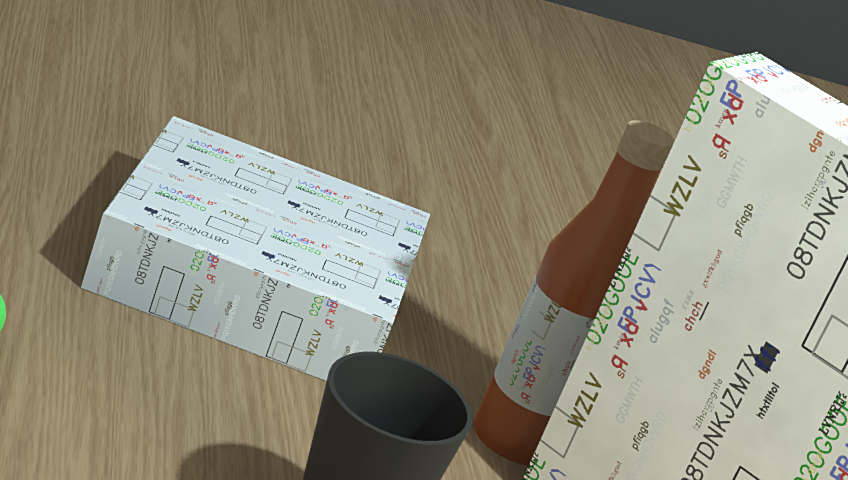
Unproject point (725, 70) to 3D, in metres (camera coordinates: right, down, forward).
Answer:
(0.165, -0.093, 1.046)

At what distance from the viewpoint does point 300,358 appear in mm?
1220

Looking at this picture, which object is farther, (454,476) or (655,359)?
(454,476)

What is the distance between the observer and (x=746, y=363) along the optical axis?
1070 millimetres

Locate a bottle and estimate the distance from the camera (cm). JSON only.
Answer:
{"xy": [568, 298], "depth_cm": 116.4}

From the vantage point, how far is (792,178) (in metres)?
1.032

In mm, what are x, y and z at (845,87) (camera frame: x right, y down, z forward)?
(461, -167, 2089)

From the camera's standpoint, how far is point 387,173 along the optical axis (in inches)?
59.76

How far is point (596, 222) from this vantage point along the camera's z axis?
3.788ft

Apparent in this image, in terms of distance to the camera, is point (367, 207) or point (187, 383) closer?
point (187, 383)

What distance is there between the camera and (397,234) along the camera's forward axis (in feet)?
4.276

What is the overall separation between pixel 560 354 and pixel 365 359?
178mm

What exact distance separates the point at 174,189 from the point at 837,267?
450 millimetres

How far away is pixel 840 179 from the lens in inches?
39.98

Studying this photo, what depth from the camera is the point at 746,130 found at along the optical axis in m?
1.044

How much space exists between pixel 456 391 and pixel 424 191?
486mm

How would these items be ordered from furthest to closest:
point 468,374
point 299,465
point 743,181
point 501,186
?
point 501,186, point 468,374, point 299,465, point 743,181

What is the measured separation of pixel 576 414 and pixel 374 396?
0.150 m
